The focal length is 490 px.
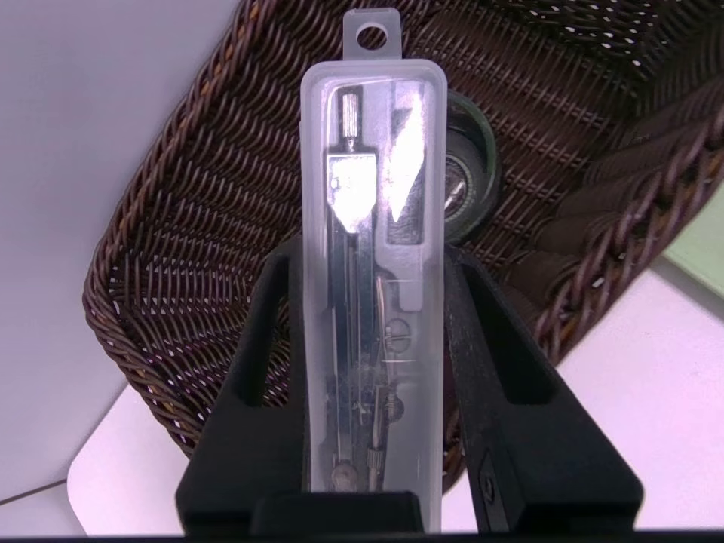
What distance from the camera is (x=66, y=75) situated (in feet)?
0.664

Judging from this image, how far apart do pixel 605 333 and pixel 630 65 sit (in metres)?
0.135

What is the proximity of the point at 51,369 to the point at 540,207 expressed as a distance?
322 mm

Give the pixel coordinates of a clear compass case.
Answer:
(372, 250)

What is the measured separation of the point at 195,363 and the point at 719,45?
0.266m

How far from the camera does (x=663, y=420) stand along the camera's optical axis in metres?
0.243

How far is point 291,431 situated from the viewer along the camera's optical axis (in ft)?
0.297

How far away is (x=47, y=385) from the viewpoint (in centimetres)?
31.9

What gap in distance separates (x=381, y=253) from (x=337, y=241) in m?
0.013

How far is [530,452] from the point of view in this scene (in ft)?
0.283

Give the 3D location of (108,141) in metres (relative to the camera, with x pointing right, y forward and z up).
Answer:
(-0.127, 0.236, 0.065)

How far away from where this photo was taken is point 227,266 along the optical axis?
30.9 cm

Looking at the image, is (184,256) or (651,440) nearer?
(651,440)

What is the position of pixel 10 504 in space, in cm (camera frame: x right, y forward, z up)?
(-27.4, 36.1, -18.2)

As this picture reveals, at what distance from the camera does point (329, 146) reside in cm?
14.2

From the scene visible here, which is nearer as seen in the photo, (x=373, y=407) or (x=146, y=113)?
(x=373, y=407)

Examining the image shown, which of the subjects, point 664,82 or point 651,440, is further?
point 651,440

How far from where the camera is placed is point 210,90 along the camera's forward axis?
239mm
